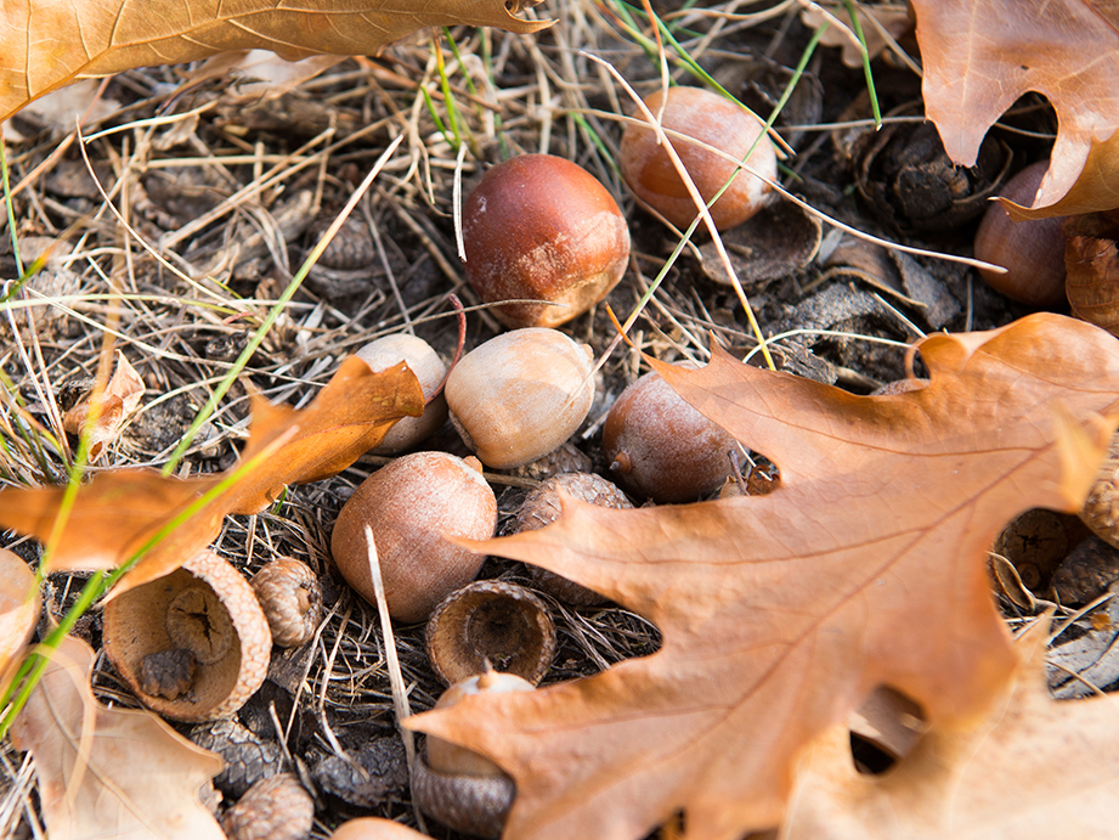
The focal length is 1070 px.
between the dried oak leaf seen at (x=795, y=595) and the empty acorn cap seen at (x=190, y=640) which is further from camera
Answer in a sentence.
The empty acorn cap is further.
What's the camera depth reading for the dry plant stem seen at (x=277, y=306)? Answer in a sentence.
It's 12.5 cm away.
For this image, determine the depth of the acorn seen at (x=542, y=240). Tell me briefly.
Maybe 14.5 cm.
